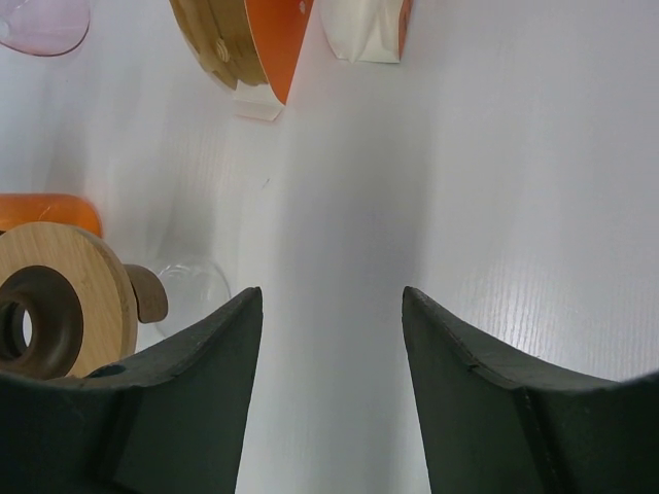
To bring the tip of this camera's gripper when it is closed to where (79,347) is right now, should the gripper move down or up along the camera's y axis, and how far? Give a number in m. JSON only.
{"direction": "down", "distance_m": 0.036}

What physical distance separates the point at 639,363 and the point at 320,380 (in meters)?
0.23

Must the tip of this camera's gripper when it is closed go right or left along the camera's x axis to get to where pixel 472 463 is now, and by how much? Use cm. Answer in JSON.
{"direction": "right", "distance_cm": 2.7}

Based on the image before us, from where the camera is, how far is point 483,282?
300 millimetres

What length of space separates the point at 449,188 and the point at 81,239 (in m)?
0.25

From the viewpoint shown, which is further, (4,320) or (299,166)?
(299,166)

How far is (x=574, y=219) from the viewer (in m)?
0.29

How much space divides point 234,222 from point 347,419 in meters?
0.19

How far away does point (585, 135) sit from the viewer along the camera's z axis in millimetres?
288

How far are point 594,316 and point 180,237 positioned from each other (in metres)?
0.34

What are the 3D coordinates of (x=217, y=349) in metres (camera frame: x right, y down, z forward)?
(-0.027, 0.023, 0.093)

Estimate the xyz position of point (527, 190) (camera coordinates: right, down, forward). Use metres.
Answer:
(0.143, -0.044, 0.296)

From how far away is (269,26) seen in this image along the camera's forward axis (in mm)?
298

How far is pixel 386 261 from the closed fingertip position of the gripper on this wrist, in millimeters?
176

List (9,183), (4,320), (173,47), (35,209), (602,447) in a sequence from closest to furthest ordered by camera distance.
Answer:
1. (602,447)
2. (4,320)
3. (35,209)
4. (173,47)
5. (9,183)

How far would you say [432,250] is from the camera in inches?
12.25

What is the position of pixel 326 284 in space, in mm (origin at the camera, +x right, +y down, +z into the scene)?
(-6, 29, 331)

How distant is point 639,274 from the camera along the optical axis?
27.4cm

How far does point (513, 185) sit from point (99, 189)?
0.38 m

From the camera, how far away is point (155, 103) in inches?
15.20

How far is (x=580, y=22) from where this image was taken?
0.966ft

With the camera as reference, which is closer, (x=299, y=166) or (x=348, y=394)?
(x=348, y=394)

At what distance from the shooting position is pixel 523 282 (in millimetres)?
293

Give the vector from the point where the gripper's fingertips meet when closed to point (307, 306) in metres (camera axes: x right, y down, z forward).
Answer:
(-0.021, 0.030, 0.185)

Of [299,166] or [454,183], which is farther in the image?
[299,166]

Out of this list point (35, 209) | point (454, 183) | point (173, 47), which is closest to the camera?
point (454, 183)

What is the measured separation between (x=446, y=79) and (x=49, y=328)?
12.45 inches
